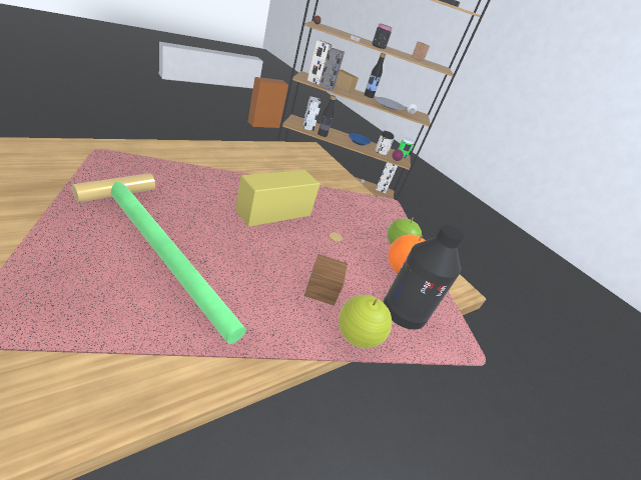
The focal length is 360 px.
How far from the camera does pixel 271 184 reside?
1.911 ft

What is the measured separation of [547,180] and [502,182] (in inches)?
11.64

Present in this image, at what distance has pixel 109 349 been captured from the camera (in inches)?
14.69

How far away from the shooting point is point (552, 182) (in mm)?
2354

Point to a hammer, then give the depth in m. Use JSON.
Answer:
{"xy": [163, 247], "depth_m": 0.474}

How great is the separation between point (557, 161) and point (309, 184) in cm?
231.4

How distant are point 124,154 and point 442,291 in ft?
1.95

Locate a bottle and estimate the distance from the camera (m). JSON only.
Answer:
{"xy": [425, 279], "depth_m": 0.461}

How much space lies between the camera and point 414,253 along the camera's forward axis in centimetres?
47.2

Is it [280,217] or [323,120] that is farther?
[323,120]

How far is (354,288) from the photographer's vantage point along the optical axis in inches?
21.56

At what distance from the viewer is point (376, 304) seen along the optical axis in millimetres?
442

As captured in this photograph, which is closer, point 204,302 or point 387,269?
point 204,302

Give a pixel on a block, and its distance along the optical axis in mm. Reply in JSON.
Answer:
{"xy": [275, 196], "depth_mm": 587}

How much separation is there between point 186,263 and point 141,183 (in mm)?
201

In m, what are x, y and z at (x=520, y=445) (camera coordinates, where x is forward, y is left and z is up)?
(1.204, -0.661, -0.680)

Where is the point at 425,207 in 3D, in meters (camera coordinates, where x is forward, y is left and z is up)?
(2.405, -0.691, 0.215)

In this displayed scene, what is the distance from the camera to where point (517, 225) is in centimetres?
257.6

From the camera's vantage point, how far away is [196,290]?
0.43m

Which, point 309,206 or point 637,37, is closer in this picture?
point 309,206
